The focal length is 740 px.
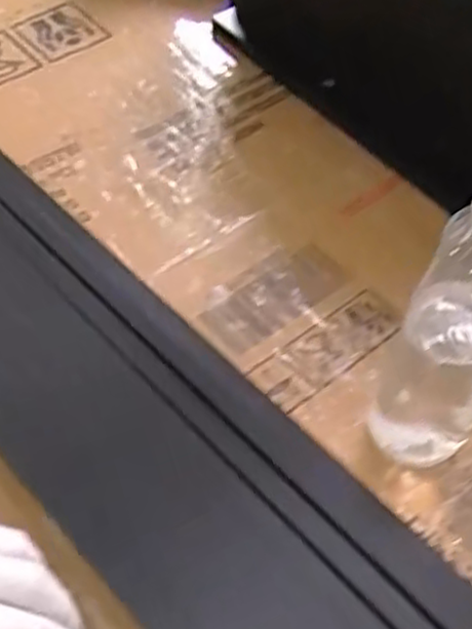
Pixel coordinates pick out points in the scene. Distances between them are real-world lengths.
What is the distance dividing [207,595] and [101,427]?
115 millimetres

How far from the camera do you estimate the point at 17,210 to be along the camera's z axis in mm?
465

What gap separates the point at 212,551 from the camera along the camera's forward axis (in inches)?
14.56

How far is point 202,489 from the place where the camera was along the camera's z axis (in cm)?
38.2

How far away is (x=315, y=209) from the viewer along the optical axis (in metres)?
0.517

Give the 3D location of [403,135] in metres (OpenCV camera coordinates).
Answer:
(0.127, -0.134, 0.567)

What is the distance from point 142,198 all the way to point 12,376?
15.8 centimetres

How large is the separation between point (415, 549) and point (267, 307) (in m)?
0.190

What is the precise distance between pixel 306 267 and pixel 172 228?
0.097 m

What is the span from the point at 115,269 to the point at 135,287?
0.73 inches

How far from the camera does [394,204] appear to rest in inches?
20.44

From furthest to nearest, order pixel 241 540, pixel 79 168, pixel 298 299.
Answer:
pixel 79 168
pixel 298 299
pixel 241 540

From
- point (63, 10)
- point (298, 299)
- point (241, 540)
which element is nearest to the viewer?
point (241, 540)

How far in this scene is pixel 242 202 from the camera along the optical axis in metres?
0.526

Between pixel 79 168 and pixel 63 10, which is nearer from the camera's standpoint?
pixel 79 168

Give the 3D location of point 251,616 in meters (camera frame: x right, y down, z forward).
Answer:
(0.008, 0.147, 0.351)

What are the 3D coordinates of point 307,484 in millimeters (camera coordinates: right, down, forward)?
(36, 85, 362)

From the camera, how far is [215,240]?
19.97 inches

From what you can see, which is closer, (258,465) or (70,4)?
(258,465)

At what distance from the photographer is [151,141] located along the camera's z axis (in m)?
0.563

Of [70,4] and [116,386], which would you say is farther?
[70,4]

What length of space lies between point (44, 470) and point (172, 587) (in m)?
0.109

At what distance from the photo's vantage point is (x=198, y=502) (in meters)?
0.381
